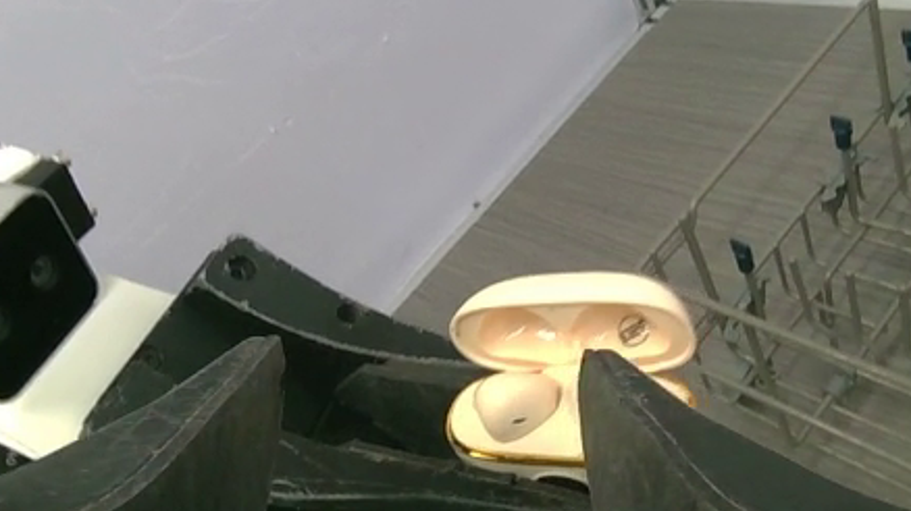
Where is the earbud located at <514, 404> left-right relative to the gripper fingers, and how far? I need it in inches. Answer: right: 0.7 in
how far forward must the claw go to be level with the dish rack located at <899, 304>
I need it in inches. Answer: 8.5 in
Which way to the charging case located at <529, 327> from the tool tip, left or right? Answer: right
